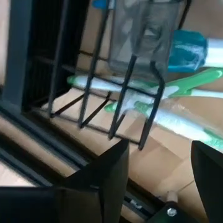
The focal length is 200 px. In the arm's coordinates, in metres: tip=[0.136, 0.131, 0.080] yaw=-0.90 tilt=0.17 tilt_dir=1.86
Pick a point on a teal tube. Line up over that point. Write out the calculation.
Teal tube: pixel (192, 52)
Where the gripper would land: (164, 118)
Error right in the image ≈ 0.020 m
Error up in the image ≈ 0.051 m
Image right, in the arm's axes = (cos(yaw), sin(yaw)) = (cos(-0.90), sin(-0.90)) = (0.622, -0.783)
Image up, in the arm's axes = (-sin(yaw), cos(yaw)) = (0.783, 0.622)
Move = error right × image right + error up × image up = 0.020 × (0.622, -0.783) + 0.051 × (0.783, 0.622) = (0.052, 0.016) m
Target = tip + move = (0.136, 0.131) + (0.052, 0.016) = (0.188, 0.147) m
Length of the move = √(0.052² + 0.016²) = 0.054 m
Lined up to begin with (within 0.02 m)? 0.054 ≥ 0.02, so no
